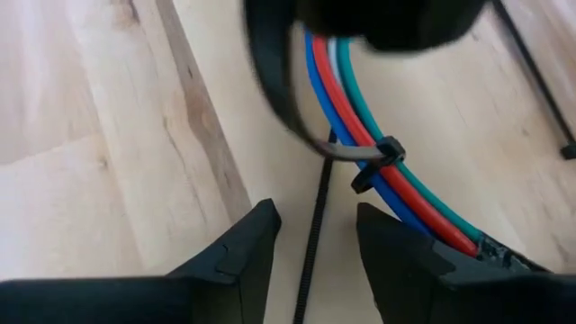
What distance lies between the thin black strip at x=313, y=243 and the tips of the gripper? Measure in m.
0.010 m
